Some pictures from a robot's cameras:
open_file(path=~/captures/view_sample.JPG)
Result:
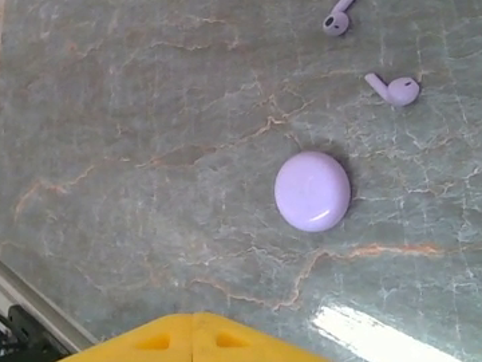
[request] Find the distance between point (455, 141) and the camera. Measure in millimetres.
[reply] ~287 mm.
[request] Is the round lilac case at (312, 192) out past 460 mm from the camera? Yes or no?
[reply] No.
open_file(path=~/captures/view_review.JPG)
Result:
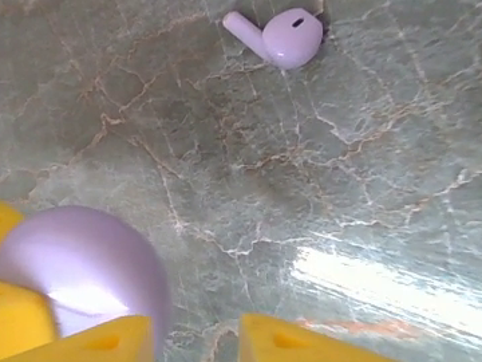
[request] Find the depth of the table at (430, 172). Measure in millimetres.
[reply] ~140 mm.
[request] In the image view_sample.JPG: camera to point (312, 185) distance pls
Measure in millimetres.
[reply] ~322 mm.
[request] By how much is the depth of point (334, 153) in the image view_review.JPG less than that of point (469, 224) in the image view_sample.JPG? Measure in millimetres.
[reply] 131 mm.
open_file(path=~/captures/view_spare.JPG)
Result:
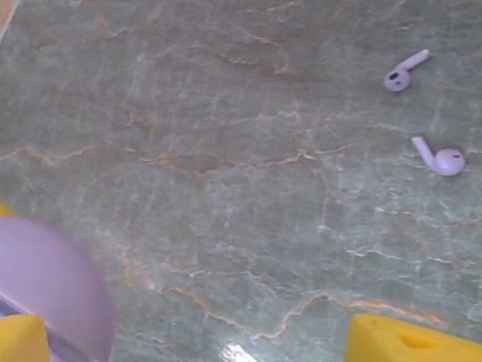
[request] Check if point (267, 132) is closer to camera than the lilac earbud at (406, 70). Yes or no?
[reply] No.
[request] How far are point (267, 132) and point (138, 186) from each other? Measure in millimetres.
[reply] ~128 mm.
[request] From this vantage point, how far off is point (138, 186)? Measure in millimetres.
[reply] ~444 mm.
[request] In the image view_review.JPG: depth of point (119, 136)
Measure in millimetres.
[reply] ~207 mm.
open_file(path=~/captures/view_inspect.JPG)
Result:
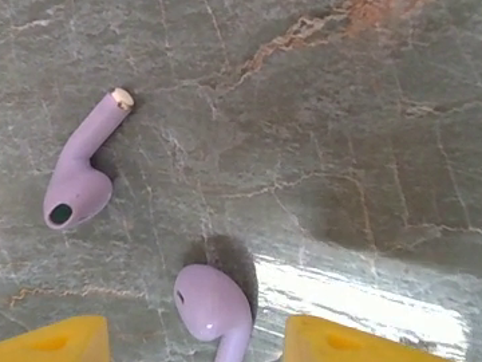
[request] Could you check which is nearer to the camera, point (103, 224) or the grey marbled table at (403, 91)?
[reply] The grey marbled table at (403, 91).
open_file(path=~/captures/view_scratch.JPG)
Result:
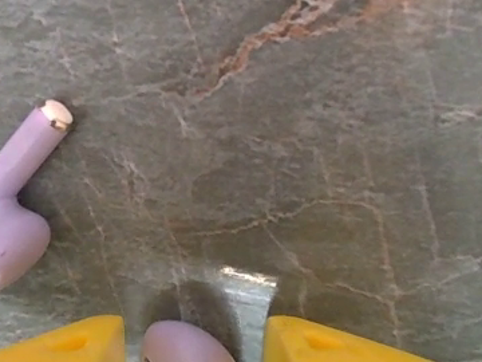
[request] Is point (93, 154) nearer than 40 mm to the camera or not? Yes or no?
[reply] No.
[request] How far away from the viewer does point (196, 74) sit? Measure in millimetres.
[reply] ~76 mm.
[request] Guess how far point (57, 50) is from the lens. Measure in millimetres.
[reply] ~76 mm.
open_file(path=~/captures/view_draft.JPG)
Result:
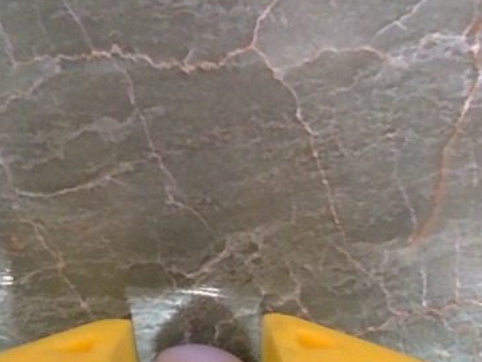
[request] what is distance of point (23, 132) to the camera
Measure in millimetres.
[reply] ~74 mm.
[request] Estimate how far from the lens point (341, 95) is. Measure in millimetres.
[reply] ~78 mm.
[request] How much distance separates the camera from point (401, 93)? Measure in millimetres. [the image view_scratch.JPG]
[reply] ~75 mm.
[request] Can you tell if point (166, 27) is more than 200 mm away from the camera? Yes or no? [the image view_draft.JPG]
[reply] No.
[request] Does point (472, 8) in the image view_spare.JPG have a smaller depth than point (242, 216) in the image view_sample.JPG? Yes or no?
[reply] Yes.
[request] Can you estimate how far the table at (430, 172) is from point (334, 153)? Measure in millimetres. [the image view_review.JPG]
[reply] ~27 mm.
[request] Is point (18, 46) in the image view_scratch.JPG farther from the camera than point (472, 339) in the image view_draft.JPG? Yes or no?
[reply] No.
